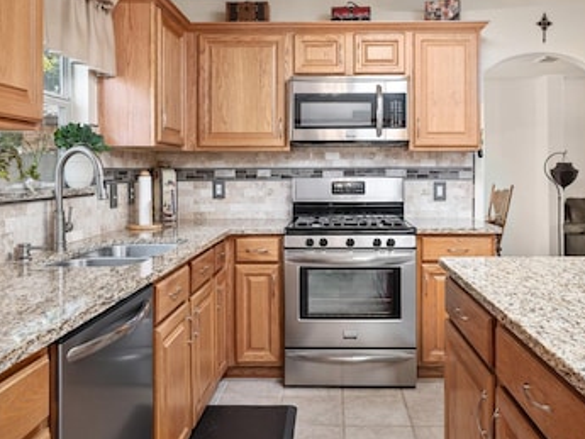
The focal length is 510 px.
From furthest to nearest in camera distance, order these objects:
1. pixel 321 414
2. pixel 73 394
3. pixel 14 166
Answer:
pixel 321 414 > pixel 14 166 > pixel 73 394

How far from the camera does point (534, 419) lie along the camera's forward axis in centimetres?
109

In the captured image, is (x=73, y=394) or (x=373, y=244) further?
(x=373, y=244)

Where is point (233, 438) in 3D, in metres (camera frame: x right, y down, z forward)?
(-0.28, 1.08, 2.63)

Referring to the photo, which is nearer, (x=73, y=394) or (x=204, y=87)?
(x=73, y=394)

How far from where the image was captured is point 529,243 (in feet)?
21.0

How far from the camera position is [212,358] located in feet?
9.53

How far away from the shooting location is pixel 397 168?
3750 millimetres

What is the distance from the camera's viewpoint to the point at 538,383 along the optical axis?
1054 millimetres

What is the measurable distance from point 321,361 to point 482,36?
103 inches

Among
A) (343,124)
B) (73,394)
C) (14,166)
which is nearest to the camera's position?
(73,394)

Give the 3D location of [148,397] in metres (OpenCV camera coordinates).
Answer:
(-0.50, 0.63, 1.92)

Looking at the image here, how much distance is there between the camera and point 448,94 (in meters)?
3.37

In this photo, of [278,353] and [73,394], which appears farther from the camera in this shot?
[278,353]

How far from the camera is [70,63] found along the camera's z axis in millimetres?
2824

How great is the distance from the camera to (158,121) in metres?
2.99

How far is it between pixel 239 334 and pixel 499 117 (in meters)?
4.76

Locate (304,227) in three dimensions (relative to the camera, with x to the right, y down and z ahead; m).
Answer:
(0.09, 0.05, 3.23)

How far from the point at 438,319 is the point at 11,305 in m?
2.45

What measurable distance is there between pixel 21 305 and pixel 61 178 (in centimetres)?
97

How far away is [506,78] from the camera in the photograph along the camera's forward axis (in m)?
6.39

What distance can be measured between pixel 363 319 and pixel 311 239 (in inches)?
23.2

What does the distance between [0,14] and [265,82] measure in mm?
2125
